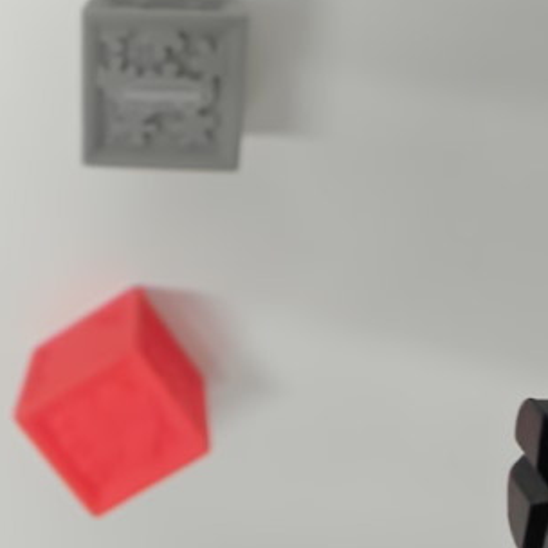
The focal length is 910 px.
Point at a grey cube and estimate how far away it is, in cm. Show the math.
Location: (164, 56)
Edge pixels: (84, 77), (243, 84)
Apparent span = sqrt((243 - 84)**2 + (84 - 77)**2) = 159 px
Actual span ~ 5.3 cm
Distance = focal length * actual span / apparent span = 910 * 5.3 / 159 = 30.3 cm
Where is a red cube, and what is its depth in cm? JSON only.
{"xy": [112, 404], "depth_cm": 33.8}
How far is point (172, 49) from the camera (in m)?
0.302
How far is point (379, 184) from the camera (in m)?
0.368
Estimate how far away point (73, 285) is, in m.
0.382
